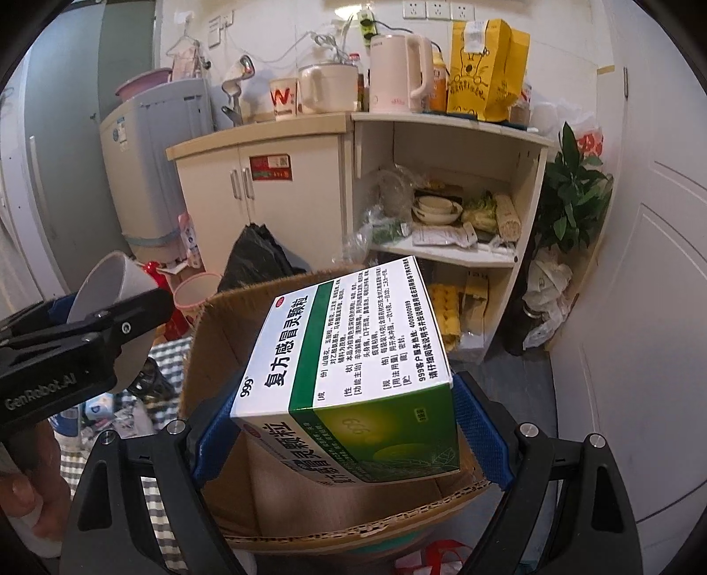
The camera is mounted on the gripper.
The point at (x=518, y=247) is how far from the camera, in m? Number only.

0.658

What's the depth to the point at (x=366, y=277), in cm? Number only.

12.6

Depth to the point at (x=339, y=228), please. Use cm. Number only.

73.5

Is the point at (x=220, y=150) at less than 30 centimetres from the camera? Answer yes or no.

No.

